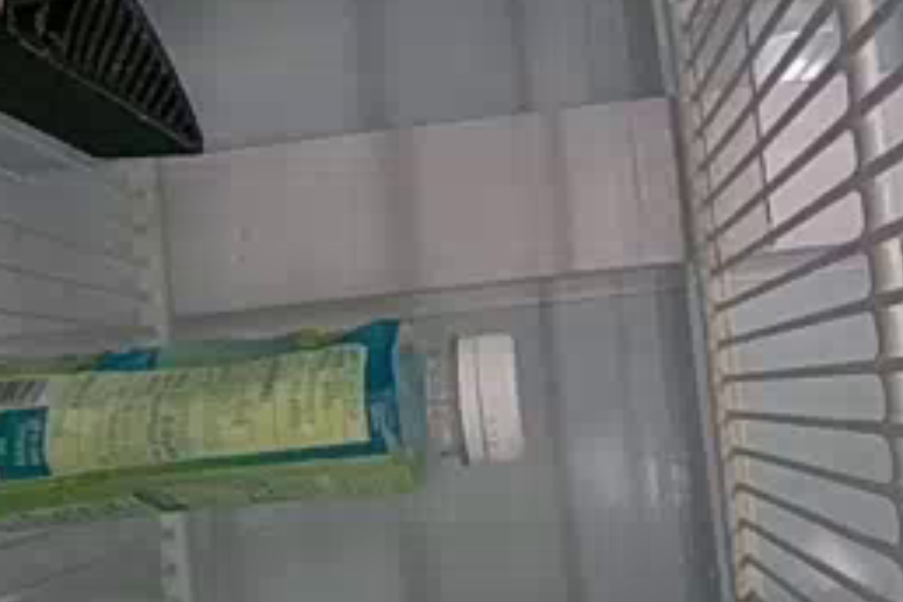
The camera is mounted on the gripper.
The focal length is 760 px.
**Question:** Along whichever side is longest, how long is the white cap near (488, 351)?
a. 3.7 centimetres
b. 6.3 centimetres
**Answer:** a.

